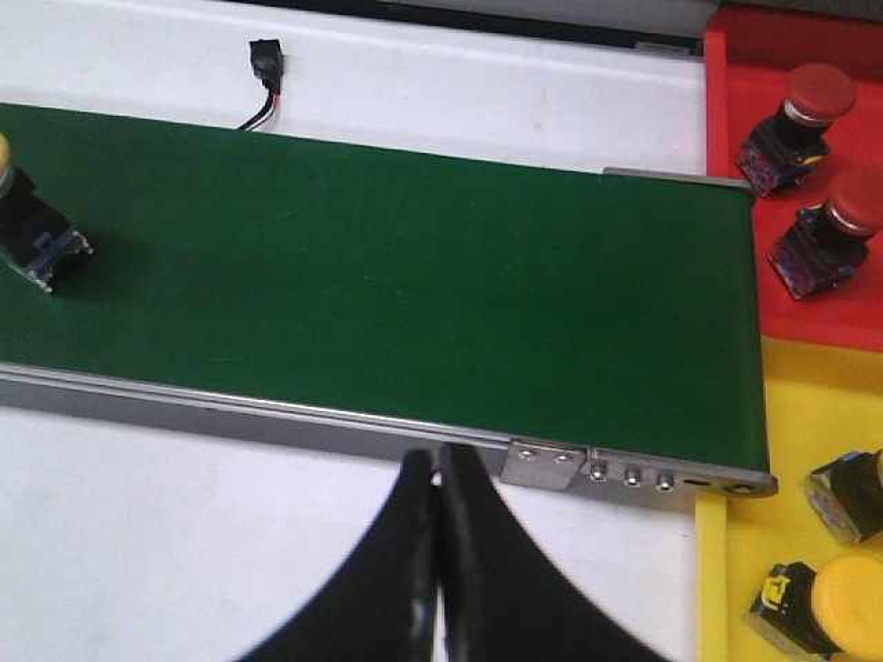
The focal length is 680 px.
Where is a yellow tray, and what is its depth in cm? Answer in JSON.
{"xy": [822, 389], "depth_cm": 37.2}
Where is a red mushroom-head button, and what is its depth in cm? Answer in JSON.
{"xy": [822, 93], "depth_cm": 37.0}
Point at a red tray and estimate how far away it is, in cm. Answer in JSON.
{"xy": [755, 44], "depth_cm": 46.9}
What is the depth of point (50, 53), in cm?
49.3
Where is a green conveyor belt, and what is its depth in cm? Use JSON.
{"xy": [526, 302], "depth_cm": 32.3}
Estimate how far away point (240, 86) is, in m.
0.479
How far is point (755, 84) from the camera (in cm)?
47.4
